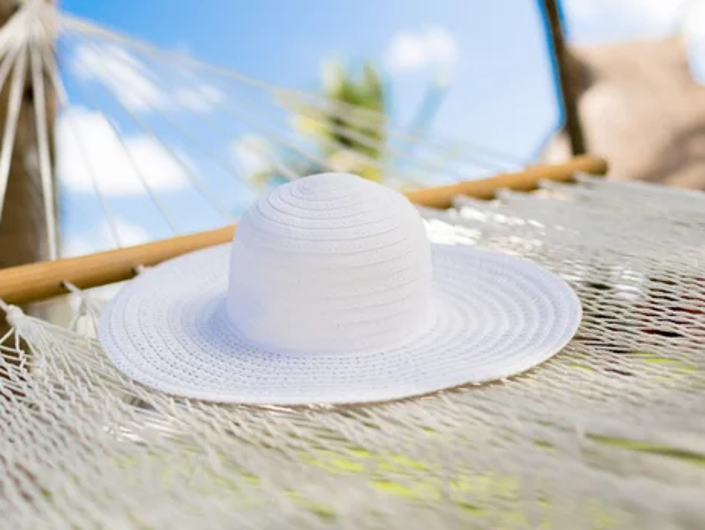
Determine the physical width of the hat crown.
roughly 0.177 m
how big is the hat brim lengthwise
roughly 0.431 m
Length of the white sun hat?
roughly 0.417 m
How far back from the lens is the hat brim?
roughly 0.974 m
